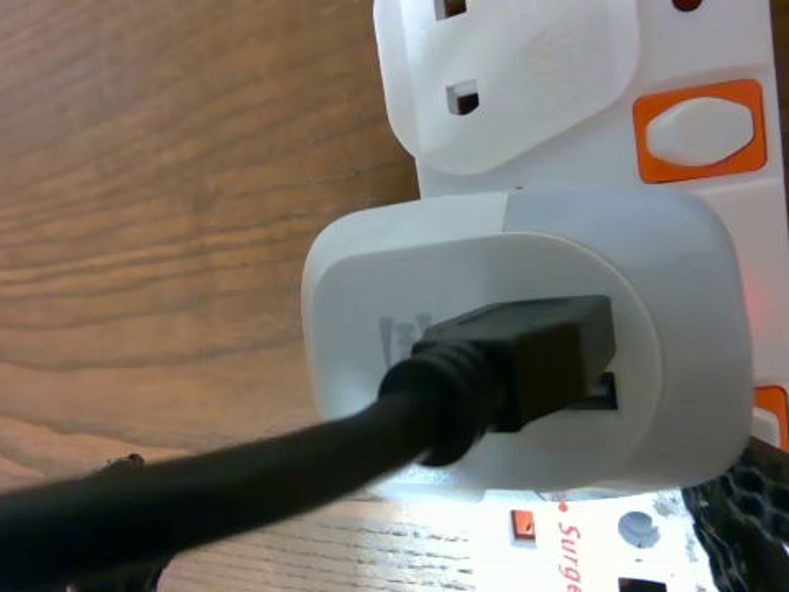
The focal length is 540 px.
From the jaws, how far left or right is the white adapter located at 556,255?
2.0 centimeters to the right
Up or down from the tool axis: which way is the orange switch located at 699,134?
up
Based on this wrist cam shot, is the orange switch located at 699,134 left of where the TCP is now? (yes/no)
no
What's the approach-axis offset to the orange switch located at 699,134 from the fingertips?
2.2 centimeters
